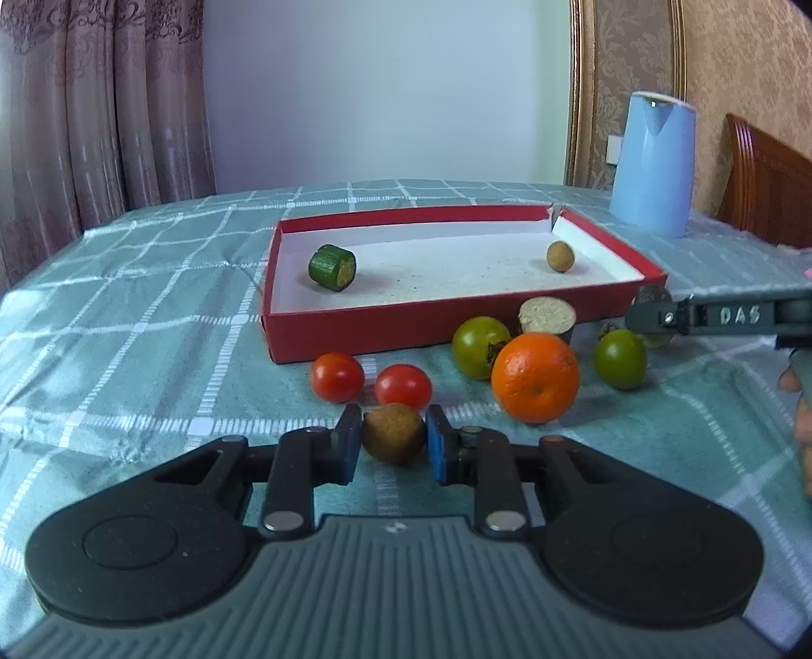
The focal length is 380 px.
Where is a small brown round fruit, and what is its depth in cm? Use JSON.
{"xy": [393, 434], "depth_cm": 13.7}
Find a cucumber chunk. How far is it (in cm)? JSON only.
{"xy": [332, 267], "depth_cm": 27.4}
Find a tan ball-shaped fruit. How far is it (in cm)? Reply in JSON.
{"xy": [561, 256], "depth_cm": 31.6}
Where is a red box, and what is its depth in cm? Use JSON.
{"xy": [355, 334], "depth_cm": 21.2}
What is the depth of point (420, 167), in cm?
115.1
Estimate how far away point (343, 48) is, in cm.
96.4
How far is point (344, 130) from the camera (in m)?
1.112
